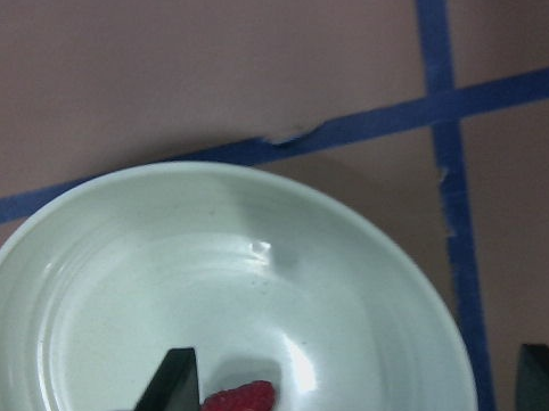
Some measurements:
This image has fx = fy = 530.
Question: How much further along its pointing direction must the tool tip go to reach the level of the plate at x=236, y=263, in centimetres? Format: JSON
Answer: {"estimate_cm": 4}

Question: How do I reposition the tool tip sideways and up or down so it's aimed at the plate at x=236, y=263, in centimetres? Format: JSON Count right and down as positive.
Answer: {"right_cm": -4, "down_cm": -2}

